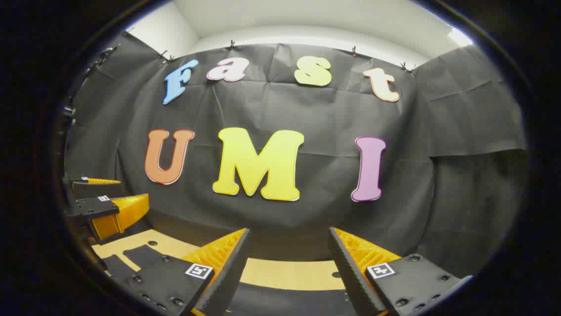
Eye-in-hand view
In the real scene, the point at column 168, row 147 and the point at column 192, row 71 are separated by 52.4 cm, point to point.
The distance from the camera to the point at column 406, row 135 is 66.1 cm.
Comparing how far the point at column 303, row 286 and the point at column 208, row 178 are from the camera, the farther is the point at column 208, row 178.
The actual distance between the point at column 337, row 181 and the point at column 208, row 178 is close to 54.1 cm.
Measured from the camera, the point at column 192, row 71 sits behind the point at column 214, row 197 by 10.1 cm.
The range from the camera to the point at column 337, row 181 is 60.7 cm.
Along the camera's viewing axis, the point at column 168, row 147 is 64.8 cm out.
